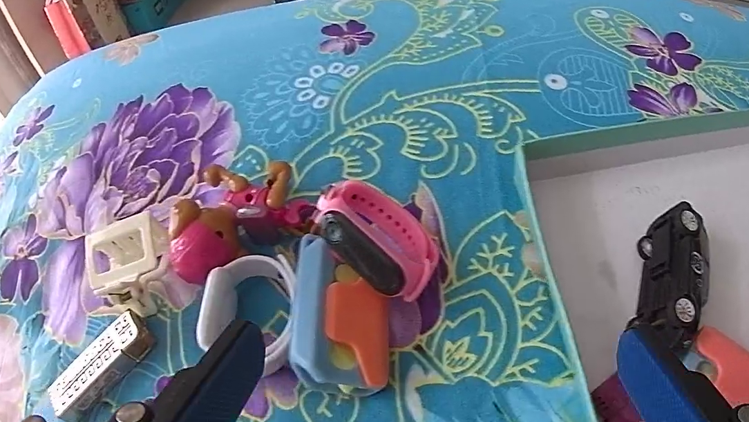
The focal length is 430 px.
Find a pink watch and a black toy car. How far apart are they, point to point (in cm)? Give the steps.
Pink watch: at (370, 230), depth: about 17.2 cm
Black toy car: at (673, 249), depth: about 16.9 cm
Gap in the image plane: about 13.4 cm
Depth gap = 17.2 - 16.9 = 0.3 cm
Total distance = sqrt(gap in the image plane^2 + depth gap^2) = sqrt(13.4^2 + 0.3^2) = 13.4 cm
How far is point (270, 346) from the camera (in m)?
0.17
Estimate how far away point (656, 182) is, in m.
0.22
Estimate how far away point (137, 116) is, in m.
0.28
